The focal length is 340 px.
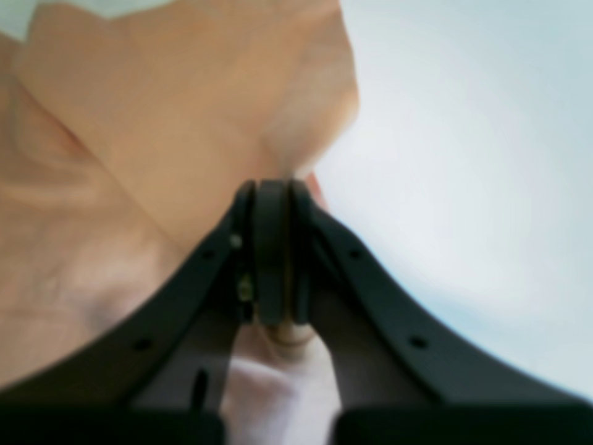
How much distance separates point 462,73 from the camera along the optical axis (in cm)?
18.4

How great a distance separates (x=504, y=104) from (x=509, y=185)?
4.3 cm

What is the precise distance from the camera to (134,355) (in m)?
0.053

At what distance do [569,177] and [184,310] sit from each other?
19.9 cm

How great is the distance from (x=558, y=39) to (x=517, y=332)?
0.512ft

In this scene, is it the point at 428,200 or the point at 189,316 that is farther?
the point at 428,200

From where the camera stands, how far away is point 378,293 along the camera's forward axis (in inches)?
2.76

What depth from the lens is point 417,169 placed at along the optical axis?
6.99 inches

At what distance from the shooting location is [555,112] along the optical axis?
180mm

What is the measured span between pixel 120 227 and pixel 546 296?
204 mm

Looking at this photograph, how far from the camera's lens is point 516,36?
186 millimetres

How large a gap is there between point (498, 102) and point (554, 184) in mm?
50

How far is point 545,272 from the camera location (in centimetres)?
16.9

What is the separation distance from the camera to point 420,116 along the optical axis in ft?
0.595

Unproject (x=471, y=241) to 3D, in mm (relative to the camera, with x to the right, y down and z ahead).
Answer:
(87, 9, 172)

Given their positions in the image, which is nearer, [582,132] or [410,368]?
[410,368]

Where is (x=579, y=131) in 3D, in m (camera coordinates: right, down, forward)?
(0.145, -0.047, 0.179)

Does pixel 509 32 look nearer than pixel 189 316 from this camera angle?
No

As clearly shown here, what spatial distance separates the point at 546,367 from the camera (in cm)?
16.1

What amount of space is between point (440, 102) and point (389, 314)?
0.154 meters

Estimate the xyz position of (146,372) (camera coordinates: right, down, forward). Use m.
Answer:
(-0.023, 0.023, 0.050)
